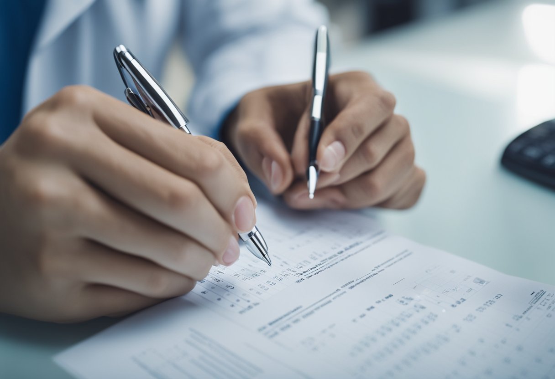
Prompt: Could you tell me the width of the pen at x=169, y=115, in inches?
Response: 0.4 inches or so.

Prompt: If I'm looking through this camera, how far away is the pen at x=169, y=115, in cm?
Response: Its depth is about 36.5 centimetres.

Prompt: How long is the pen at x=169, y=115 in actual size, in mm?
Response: I'd say 132 millimetres.

